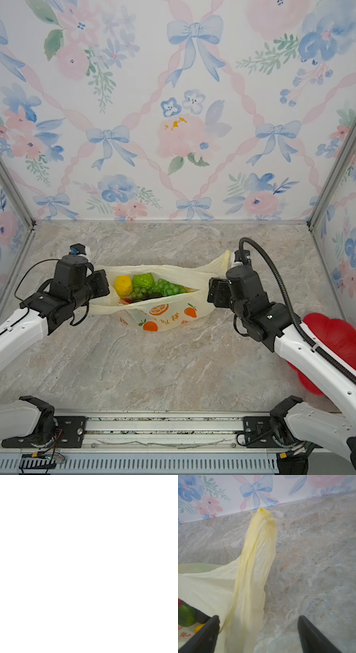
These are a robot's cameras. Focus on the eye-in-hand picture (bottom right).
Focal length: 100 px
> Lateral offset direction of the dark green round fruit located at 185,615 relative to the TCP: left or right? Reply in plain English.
The lateral correction needed for the dark green round fruit located at 185,615 is to the left.
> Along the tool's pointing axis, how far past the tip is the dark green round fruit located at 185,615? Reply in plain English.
The forward offset of the dark green round fruit located at 185,615 from the gripper's fingertips along the gripper's pointing direction is 0.12 m.
